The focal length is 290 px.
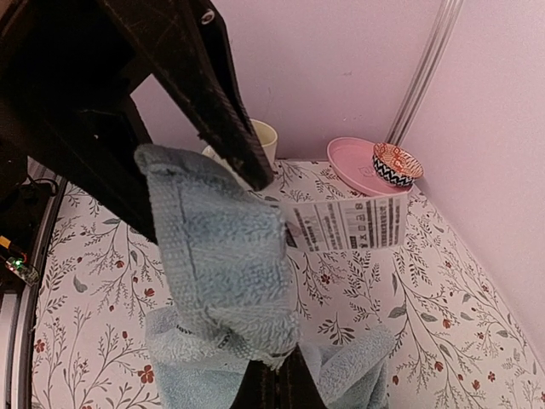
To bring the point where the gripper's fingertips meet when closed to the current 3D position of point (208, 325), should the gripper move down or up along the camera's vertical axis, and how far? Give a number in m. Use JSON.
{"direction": "up", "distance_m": 0.022}

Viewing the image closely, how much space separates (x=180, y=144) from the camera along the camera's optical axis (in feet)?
1.778

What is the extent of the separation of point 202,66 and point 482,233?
60.1cm

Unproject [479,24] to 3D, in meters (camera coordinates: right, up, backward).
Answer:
(0.417, 0.360, -0.406)

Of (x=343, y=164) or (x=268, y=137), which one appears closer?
(x=268, y=137)

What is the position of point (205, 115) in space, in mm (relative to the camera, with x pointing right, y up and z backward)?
(-17, 21, -67)

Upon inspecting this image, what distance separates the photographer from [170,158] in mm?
71

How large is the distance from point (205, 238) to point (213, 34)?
0.075 metres

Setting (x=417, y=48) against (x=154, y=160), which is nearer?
(x=154, y=160)

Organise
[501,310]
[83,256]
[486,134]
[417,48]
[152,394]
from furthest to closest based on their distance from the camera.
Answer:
[417,48]
[486,134]
[501,310]
[83,256]
[152,394]

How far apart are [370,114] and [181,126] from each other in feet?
1.377

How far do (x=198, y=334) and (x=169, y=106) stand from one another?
497 millimetres

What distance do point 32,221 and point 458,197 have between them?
76.0cm

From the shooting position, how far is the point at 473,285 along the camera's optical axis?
0.416 meters

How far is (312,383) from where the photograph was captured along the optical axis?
65 mm

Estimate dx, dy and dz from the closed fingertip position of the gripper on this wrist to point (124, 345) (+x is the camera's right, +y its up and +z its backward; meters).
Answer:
(-0.158, -0.098, -0.159)

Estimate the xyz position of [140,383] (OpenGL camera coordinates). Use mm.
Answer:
(-132, -179, -229)

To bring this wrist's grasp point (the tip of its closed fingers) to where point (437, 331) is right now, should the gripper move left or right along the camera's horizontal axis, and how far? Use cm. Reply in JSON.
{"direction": "right", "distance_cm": 23.1}

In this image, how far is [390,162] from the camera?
0.604 m

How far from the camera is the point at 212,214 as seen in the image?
69 millimetres

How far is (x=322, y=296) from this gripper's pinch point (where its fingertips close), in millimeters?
278

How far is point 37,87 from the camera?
6.2 centimetres

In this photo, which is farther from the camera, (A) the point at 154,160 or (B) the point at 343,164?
(B) the point at 343,164

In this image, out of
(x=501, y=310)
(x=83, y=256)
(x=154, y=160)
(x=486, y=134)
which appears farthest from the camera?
(x=486, y=134)

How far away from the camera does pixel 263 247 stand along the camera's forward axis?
71 millimetres

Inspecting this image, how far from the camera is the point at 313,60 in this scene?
0.504 m

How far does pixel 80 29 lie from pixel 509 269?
635 millimetres
